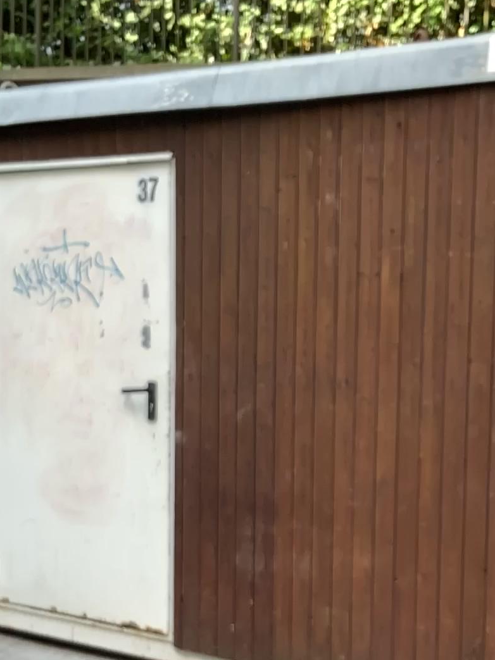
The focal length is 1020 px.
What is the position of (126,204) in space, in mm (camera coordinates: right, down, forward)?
(-500, -522, 4351)

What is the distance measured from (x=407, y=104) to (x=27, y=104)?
1.76 meters

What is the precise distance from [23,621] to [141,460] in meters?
1.07

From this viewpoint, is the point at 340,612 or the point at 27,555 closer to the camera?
the point at 340,612

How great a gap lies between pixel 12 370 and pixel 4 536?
79cm

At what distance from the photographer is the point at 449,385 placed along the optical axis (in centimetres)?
357

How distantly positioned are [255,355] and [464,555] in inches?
44.2

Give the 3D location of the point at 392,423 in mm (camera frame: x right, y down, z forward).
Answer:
(533, 338, 3691)

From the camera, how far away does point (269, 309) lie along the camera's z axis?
3.98 metres

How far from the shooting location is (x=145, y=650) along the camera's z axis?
4.33 m

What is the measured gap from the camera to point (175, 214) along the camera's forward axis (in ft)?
13.8

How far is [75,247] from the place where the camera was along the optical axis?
14.8ft

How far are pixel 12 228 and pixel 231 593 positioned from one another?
1944 millimetres

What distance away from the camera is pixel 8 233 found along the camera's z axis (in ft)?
15.7

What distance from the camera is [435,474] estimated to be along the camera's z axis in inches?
142

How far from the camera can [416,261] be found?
364 centimetres

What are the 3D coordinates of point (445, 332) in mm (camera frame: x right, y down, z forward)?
(699, 8, 3578)

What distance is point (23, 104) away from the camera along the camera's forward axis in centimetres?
456

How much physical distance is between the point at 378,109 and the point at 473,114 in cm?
36

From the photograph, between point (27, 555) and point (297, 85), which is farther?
point (27, 555)
